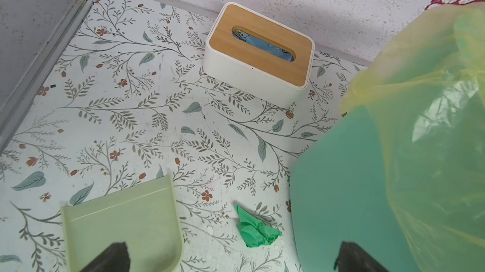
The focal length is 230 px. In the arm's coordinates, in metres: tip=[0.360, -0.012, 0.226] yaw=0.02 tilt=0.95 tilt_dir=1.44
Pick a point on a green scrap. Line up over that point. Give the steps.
Green scrap: pixel (256, 230)
Where the gripper would land: (195, 253)
Gap right in the image ≈ 0.080 m
Gap up in the image ≈ 0.025 m
Image right, in the arm's axes = (cos(yaw), sin(yaw)) = (cos(0.02), sin(0.02)) = (1.000, 0.020)
Image up, in the arm's axes = (-sin(yaw), cos(yaw)) = (-0.020, 1.000)
Move = gap right × image right + gap up × image up = 0.080 × (1.000, 0.020) + 0.025 × (-0.020, 1.000) = (0.080, 0.027) m
Target = tip + move = (0.360, -0.012) + (0.080, 0.027) = (0.440, 0.015) m
Distance to move = √(0.080² + 0.027²) = 0.084 m
Lined up before moving (within 0.02 m)? 0.084 ≥ 0.02, so no
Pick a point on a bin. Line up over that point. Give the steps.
Bin: pixel (349, 205)
Where the gripper would land: (195, 253)
Gap right in the image ≈ 0.130 m
Gap up in the image ≈ 0.036 m
Image right, in the arm's axes = (cos(yaw), sin(yaw)) = (cos(0.02), sin(0.02)) = (1.000, 0.020)
Image up, in the arm's axes = (-sin(yaw), cos(yaw)) = (-0.020, 1.000)
Move = gap right × image right + gap up × image up = 0.130 × (1.000, 0.020) + 0.036 × (-0.020, 1.000) = (0.129, 0.039) m
Target = tip + move = (0.360, -0.012) + (0.129, 0.039) = (0.489, 0.027) m
Distance to move = √(0.129² + 0.039²) = 0.135 m
Lined up before moving (within 0.02 m)? 0.135 ≥ 0.02, so no
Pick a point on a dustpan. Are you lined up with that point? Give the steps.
Dustpan: pixel (125, 223)
Where the gripper would land: (195, 253)
Gap right in the image ≈ -0.089 m
Gap up in the image ≈ 0.032 m
Image right, in the arm's axes = (cos(yaw), sin(yaw)) = (cos(0.02), sin(0.02)) = (1.000, 0.020)
Image up, in the arm's axes = (-sin(yaw), cos(yaw)) = (-0.020, 1.000)
Move = gap right × image right + gap up × image up = -0.089 × (1.000, 0.020) + 0.032 × (-0.020, 1.000) = (-0.090, 0.030) m
Target = tip + move = (0.360, -0.012) + (-0.090, 0.030) = (0.270, 0.018) m
Distance to move = √((-0.090)² + 0.030²) = 0.095 m
Lined up (within 0.02 m)? 0.095 ≥ 0.02, so no
